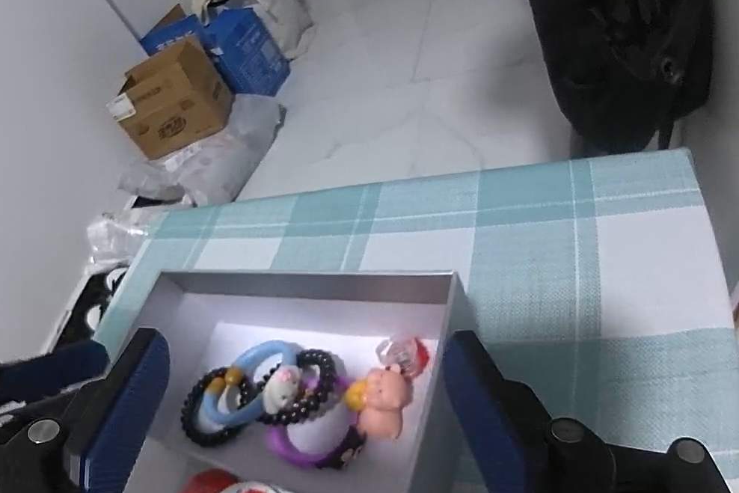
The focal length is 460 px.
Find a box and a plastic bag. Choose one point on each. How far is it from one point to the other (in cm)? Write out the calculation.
Box: at (173, 100), depth ≈ 111.5 cm
Plastic bag: at (211, 171), depth ≈ 111.0 cm
Offset across the image ≈ 21.2 cm
Depth offset = 111.5 - 111.0 = 0.5 cm
Straight-line distance = sqrt(offset across the image^2 + depth offset^2) = sqrt(21.2^2 + 0.5^2) = 21.2 cm
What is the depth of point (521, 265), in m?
0.23
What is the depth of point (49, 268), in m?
1.04
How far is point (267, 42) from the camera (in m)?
1.41
